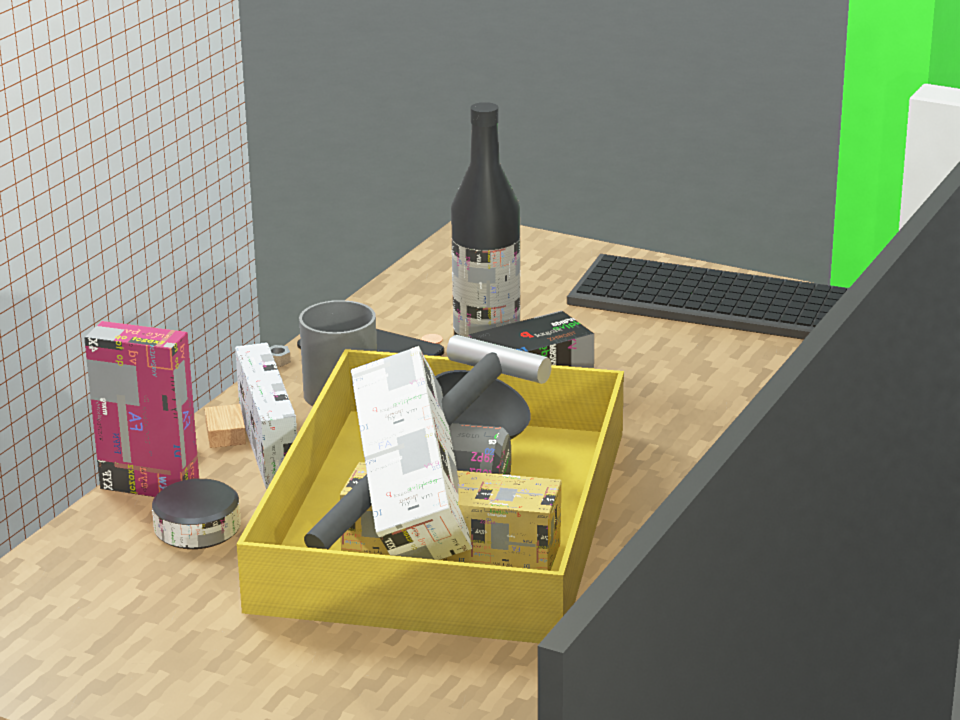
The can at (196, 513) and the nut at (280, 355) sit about 0.38 m from each other.
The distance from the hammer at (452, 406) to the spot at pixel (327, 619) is 0.26 m.
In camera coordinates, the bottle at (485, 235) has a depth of 2.36 m.
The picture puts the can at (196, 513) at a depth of 2.10 m.
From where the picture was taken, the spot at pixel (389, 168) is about 5.33 m away.
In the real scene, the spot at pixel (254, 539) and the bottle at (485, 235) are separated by 0.51 m, point to point.
